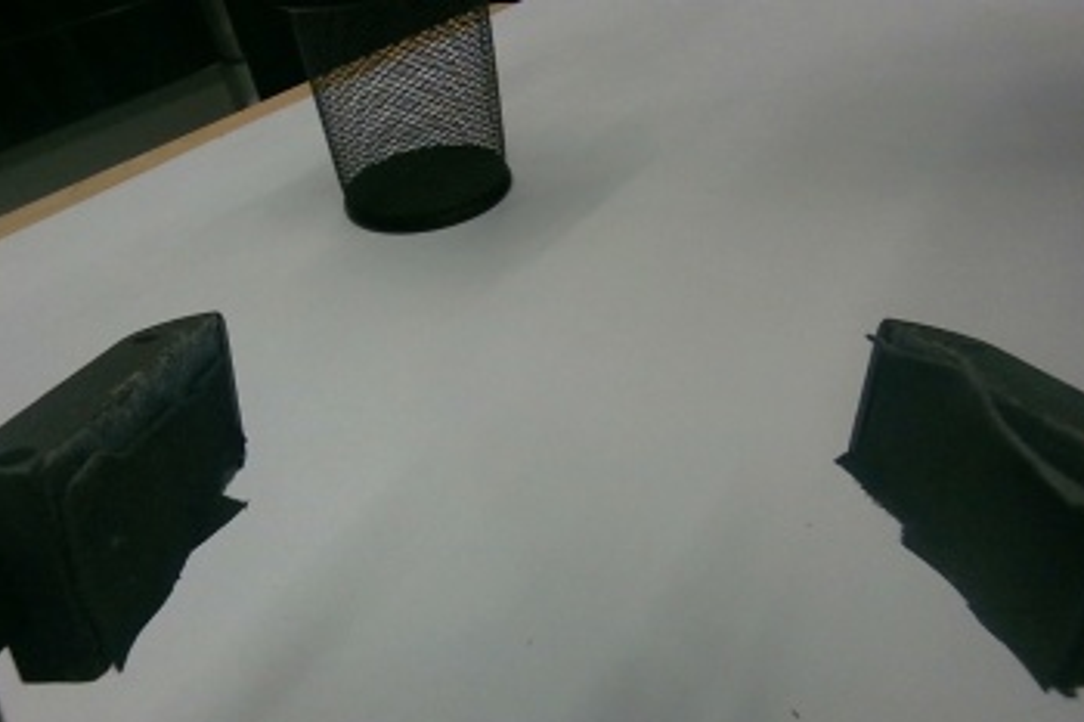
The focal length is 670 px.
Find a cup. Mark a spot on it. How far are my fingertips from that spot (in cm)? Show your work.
Where the fingertips would meet: at (528, 342), depth ≈ 10.8 cm
Cup: at (416, 119), depth ≈ 28.6 cm
Forward = object depth - fingertip depth = 28.6 - 10.8 = 17.8 cm
Right of the fingertips ≈ -4.0 cm
Down from the fingertips ≈ -10.3 cm
Distance = √(forward² + right² + down²) = √(17.8² + (-4.0)² + (-10.3)²) = 21.0 cm
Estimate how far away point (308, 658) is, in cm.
15.4
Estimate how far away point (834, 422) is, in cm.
18.8
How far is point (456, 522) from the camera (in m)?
0.179
